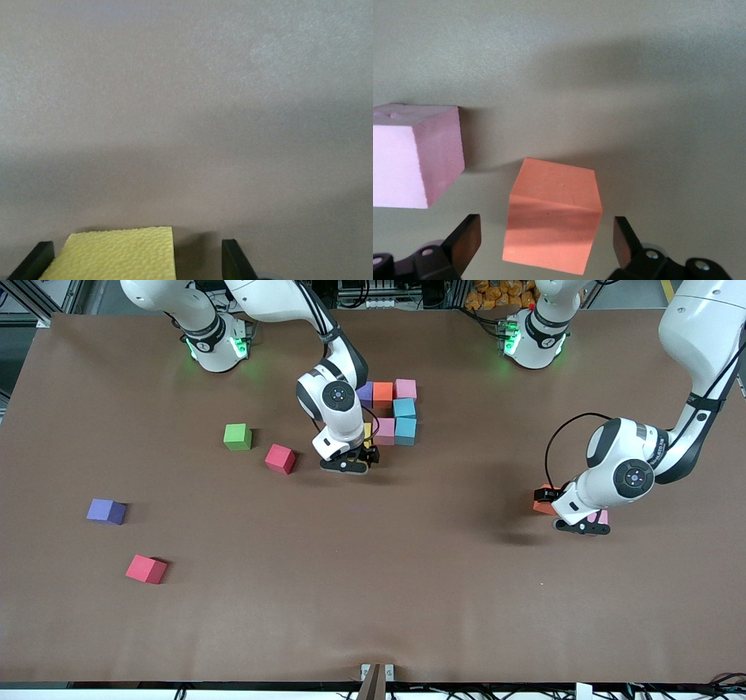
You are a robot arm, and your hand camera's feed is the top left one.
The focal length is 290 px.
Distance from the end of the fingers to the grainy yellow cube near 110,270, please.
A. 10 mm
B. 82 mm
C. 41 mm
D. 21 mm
C

